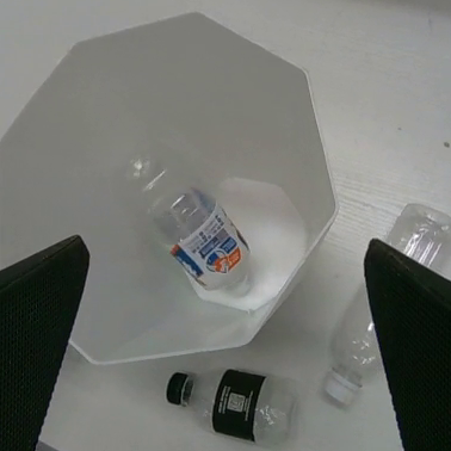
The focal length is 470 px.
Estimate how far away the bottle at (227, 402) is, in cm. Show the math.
Physical size ≈ 13.3 cm
Edge pixels: (168, 391), (294, 416)
Size in the image = √((294 - 168)² + (416 - 391)²) = 128 px
Distance from the camera = focal length · physical size / size in the image = 470 · 13.3 / 128 = 48.8 cm
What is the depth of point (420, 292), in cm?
10.1
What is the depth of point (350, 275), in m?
0.52
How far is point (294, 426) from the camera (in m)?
0.49
